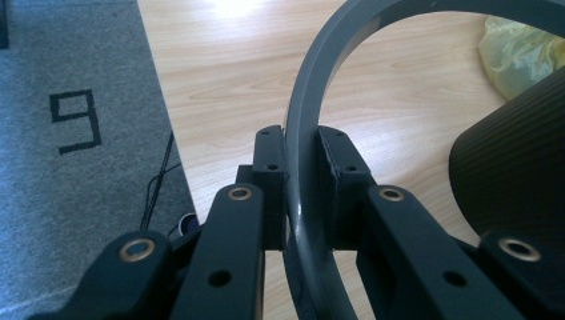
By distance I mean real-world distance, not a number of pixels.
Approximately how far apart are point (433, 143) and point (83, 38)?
1.196 metres

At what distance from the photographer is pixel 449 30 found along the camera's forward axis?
19.39 inches

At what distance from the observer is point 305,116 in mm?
104

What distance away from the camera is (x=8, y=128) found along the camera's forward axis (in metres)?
0.865

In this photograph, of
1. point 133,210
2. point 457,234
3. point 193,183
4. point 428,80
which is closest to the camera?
point 193,183

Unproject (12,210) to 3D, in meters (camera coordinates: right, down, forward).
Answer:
(-0.744, 0.137, 0.791)

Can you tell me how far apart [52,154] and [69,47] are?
406 mm

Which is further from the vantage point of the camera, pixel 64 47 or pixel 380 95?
pixel 64 47

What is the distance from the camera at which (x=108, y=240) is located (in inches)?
32.20

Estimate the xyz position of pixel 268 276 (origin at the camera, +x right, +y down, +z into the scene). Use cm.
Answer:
(-1.4, 11.4, 28.2)

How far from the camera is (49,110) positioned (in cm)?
91.2

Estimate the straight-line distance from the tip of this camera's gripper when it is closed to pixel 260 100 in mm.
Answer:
259

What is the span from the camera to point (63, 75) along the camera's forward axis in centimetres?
96.4

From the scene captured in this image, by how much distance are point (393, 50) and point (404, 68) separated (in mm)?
36

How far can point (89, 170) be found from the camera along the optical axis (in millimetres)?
874

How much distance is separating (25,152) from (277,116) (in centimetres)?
90.7

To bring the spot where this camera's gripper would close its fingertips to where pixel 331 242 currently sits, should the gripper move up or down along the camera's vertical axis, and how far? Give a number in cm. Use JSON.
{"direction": "down", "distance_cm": 2.9}

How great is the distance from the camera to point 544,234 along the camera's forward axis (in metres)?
0.279

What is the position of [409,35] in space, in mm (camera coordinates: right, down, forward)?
(205, -201, 464)

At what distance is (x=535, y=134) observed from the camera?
0.905ft

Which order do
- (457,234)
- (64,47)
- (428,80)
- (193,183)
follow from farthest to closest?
(64,47) > (428,80) > (457,234) > (193,183)

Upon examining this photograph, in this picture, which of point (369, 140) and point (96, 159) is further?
point (96, 159)

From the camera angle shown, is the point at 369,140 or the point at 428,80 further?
the point at 428,80

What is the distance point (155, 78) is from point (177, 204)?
474 mm

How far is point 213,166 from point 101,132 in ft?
2.622

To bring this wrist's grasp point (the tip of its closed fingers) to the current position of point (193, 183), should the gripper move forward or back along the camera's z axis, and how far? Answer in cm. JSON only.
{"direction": "forward", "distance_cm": 19.2}

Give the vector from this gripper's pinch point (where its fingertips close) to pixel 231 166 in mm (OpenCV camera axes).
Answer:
(-61, 11, 208)
